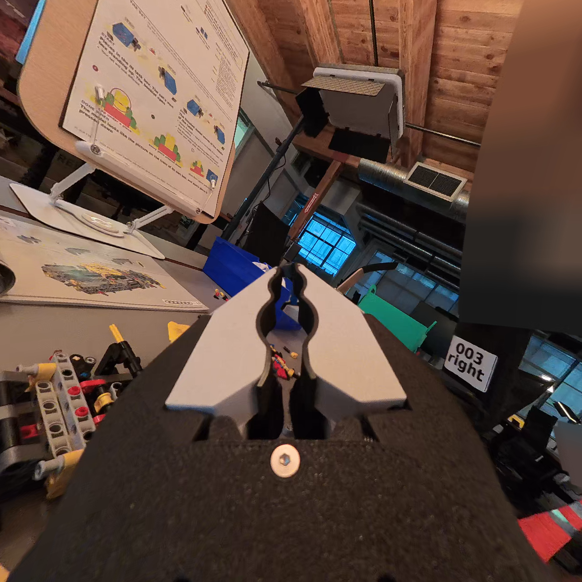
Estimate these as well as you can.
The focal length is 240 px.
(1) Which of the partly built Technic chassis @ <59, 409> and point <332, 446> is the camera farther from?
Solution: The partly built Technic chassis @ <59, 409>.
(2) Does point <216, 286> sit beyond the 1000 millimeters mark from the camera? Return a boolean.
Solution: False
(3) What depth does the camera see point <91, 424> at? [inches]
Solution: Approximately 5.3 inches.
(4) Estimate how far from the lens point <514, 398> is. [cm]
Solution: Approximately 85.2 centimeters.
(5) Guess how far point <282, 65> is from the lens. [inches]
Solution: Approximately 157.9 inches.
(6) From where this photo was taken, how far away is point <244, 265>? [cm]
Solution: Approximately 59.4 centimeters.
